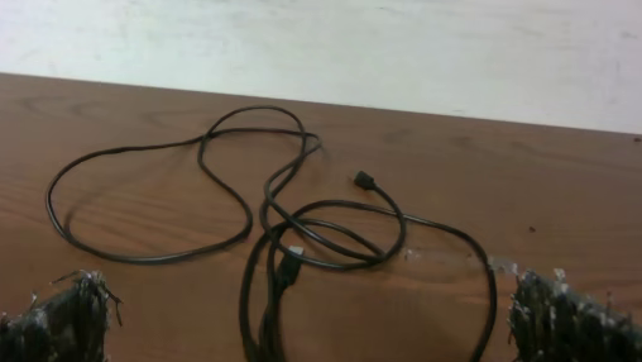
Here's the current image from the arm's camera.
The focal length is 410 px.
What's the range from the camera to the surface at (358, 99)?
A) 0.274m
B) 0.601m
B) 0.601m
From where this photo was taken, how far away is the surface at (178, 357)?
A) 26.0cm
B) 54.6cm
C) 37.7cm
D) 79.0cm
A) 26.0cm
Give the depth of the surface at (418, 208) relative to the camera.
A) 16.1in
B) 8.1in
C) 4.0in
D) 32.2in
A) 16.1in
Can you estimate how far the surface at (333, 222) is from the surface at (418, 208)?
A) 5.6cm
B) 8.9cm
B) 8.9cm
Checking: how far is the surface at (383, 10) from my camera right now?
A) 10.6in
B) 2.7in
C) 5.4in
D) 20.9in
D) 20.9in
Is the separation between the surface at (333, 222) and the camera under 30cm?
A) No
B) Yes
A) No
